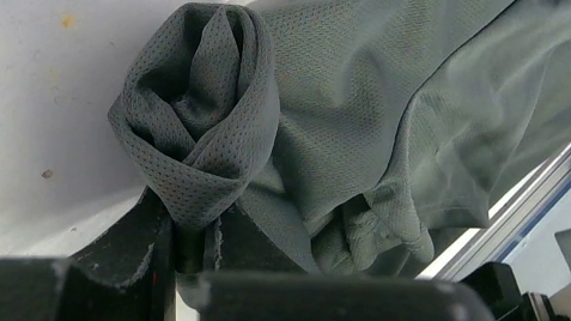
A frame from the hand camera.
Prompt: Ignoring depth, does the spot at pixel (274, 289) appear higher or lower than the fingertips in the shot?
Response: The spot at pixel (274, 289) is lower in the shot.

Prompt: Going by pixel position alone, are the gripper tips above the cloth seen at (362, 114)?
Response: No.

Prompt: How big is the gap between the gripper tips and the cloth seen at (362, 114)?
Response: It's 6.2 cm.

